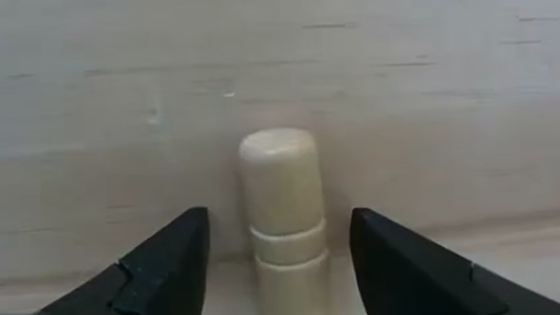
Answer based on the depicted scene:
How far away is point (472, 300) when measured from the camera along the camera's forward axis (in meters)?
0.065

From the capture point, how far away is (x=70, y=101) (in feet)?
0.308

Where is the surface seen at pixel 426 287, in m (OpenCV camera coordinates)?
(0.023, 0.021, 0.073)

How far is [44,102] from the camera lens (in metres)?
0.093

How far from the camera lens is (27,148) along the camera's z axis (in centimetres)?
9.5

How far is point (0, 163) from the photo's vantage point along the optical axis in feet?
0.312

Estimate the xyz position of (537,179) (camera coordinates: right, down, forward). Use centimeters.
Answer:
(6.5, 0.6, 11.7)

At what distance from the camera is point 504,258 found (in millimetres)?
122

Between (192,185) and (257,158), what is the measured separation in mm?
18

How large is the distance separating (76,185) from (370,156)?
70 mm

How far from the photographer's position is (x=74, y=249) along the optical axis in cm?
10.3

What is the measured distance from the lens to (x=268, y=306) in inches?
4.27

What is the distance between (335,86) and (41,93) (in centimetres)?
6.6

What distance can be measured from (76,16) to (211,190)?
4.9 centimetres

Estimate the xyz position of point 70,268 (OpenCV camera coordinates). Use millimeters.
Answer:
(-52, 27, 104)

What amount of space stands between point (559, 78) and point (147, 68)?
9.7 centimetres

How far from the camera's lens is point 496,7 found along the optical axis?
0.103 metres

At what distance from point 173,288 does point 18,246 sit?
0.054m
